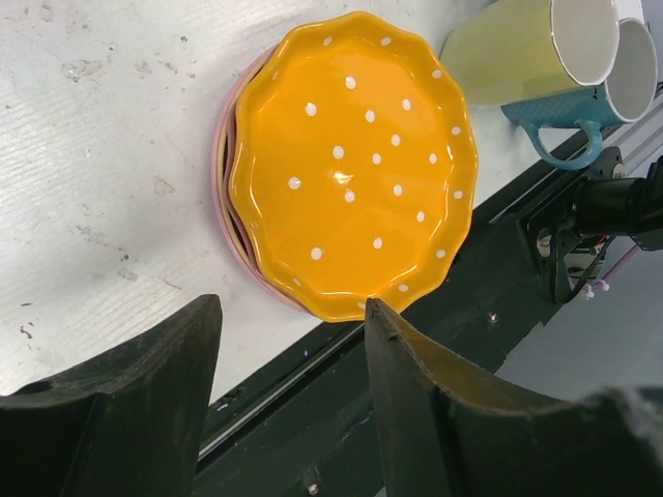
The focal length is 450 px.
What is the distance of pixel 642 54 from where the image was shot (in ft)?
1.262

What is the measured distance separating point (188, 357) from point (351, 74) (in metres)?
0.236

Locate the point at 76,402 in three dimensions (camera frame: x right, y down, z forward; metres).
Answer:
(-0.035, 0.021, 0.059)

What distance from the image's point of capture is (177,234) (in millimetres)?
286

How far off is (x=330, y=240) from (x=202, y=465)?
184 millimetres

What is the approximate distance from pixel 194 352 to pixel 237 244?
6.47 inches

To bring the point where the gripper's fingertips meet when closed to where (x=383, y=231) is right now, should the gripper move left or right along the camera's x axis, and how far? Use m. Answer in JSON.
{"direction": "right", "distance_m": 0.050}

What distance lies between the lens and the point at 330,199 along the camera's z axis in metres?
0.292

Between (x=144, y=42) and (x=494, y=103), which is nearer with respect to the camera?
(x=144, y=42)

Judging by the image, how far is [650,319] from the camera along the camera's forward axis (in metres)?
0.657

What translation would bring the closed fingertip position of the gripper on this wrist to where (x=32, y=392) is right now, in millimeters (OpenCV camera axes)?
(-34, 4, -81)

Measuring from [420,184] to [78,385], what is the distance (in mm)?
291

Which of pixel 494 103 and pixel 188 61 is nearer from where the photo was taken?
pixel 188 61

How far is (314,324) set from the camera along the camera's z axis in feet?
1.149

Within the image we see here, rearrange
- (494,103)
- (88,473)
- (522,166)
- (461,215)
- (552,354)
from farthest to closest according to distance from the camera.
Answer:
(552,354), (522,166), (494,103), (461,215), (88,473)

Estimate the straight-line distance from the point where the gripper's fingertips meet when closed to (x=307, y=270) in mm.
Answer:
138

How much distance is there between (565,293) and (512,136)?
19.5 cm

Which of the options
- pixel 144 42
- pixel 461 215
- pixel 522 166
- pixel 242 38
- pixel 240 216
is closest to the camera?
pixel 240 216

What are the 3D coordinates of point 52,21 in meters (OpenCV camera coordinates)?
(-0.156, -0.127, 0.240)

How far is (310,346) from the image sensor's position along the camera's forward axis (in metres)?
0.351

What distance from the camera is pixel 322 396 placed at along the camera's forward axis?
0.358 m

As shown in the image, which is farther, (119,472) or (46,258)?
(46,258)

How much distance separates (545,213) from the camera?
49.3 cm

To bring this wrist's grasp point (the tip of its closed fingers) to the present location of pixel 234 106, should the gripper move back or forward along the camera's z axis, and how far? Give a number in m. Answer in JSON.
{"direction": "forward", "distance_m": 0.098}

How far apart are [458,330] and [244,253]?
253 millimetres

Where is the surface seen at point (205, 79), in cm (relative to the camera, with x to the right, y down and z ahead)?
(-8.3, -11.1, 29.0)

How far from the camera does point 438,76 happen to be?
0.318m
